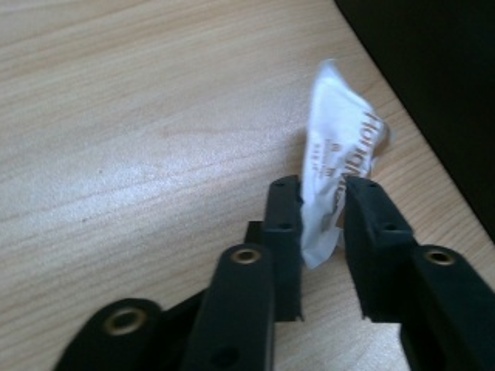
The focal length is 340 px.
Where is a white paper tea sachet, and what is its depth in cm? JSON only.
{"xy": [347, 130], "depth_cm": 10.3}
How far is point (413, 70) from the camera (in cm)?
12.5
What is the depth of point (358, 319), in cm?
11.2
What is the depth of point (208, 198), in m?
0.113
